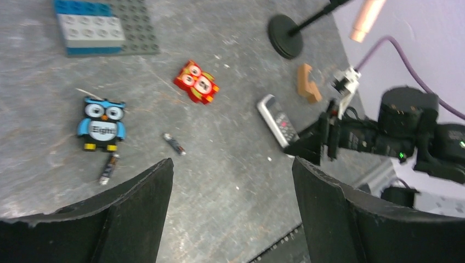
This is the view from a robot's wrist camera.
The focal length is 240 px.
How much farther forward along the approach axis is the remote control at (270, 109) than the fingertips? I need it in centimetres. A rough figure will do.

Roughly 27 centimetres.

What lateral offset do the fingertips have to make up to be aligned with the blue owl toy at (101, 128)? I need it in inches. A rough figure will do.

About 7 inches to the left.

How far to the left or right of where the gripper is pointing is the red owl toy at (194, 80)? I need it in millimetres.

For the red owl toy at (194, 80): 66 millimetres to the left.

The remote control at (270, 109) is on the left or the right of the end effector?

I'm going with right.

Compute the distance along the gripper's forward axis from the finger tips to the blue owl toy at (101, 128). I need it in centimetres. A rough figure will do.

12 centimetres along the approach axis.

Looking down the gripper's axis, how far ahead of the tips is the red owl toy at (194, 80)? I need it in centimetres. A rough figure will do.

That'd be 24 centimetres.

